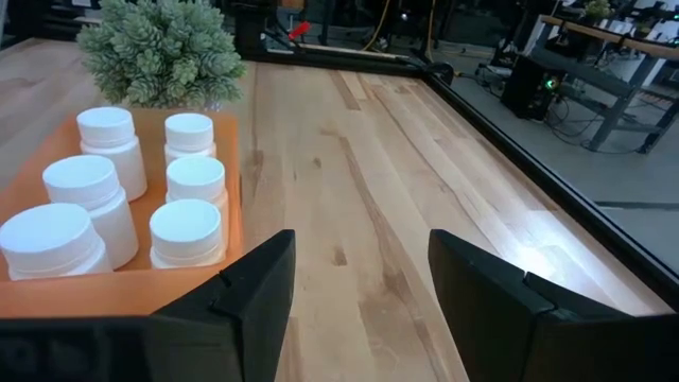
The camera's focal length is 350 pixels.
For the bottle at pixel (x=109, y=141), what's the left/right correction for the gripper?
I need to move sideways to line up with the bottle at pixel (x=109, y=141), and the move is 18.2cm to the left.

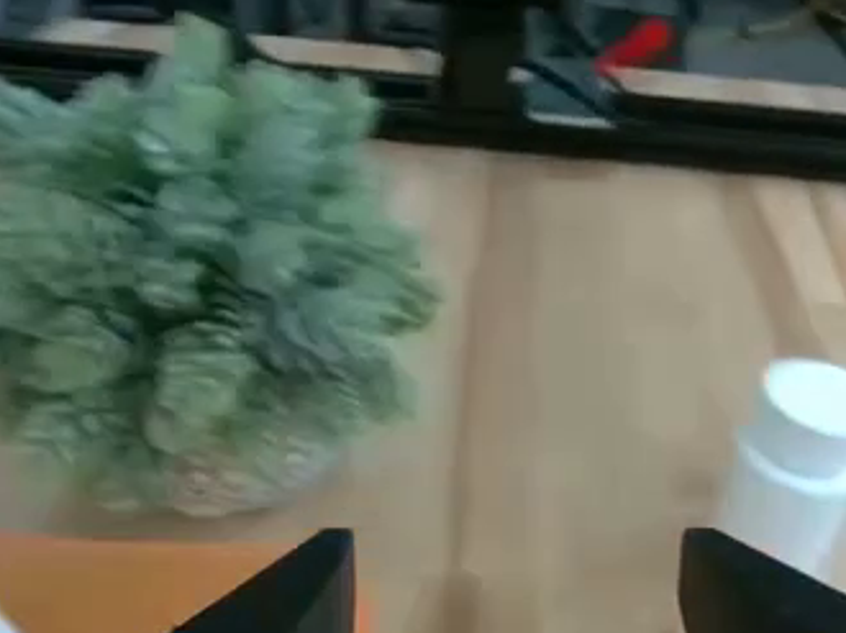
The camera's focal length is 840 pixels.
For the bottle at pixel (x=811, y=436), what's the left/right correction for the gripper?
I need to move sideways to line up with the bottle at pixel (x=811, y=436), and the move is 9.3cm to the right.

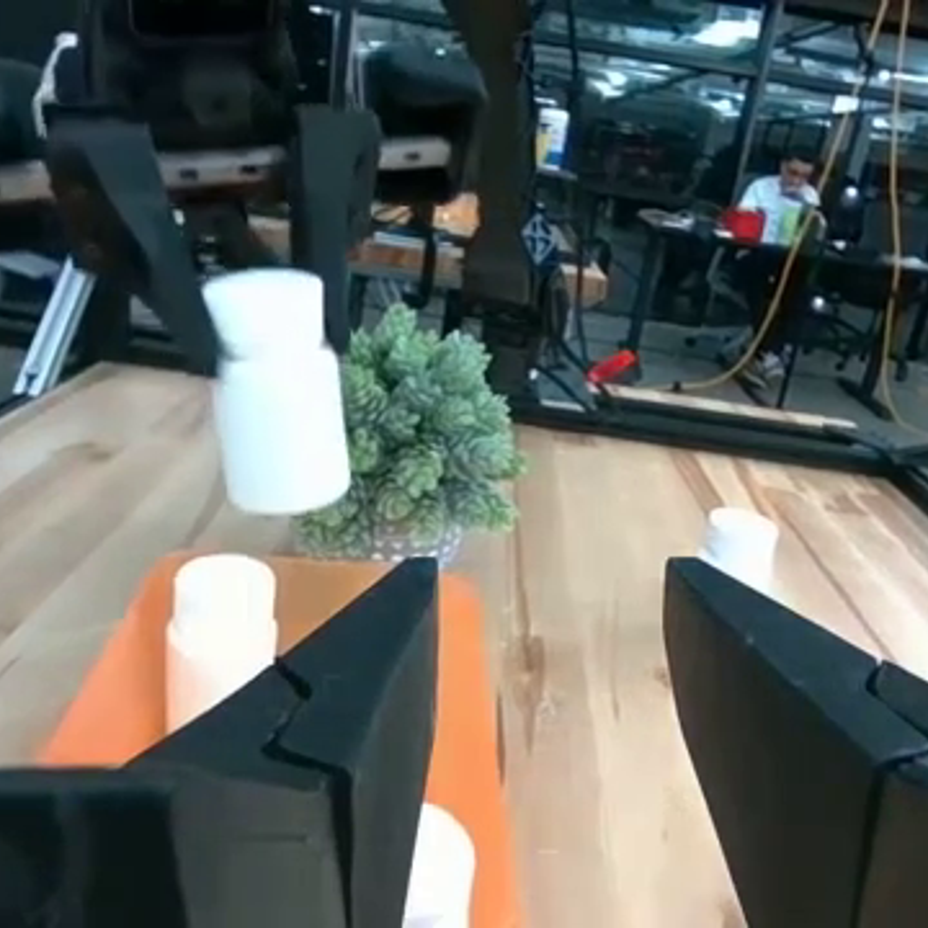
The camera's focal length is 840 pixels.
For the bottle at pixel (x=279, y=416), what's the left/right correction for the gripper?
I need to move sideways to line up with the bottle at pixel (x=279, y=416), and the move is 7.4cm to the left.

